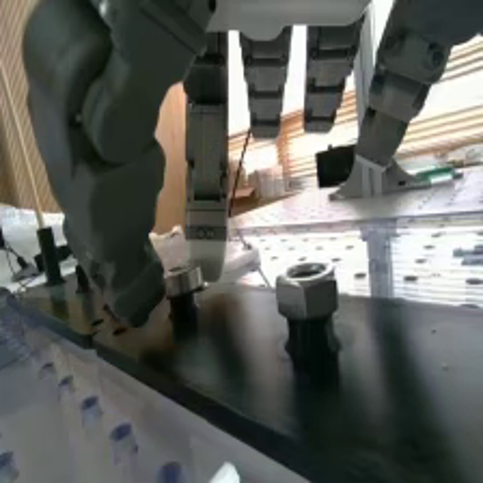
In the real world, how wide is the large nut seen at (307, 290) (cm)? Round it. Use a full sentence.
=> The width across the large nut seen at (307, 290) works out to 2 cm.
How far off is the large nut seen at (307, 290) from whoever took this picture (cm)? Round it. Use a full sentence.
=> The large nut seen at (307, 290) lies at roughly 9 cm from the camera.
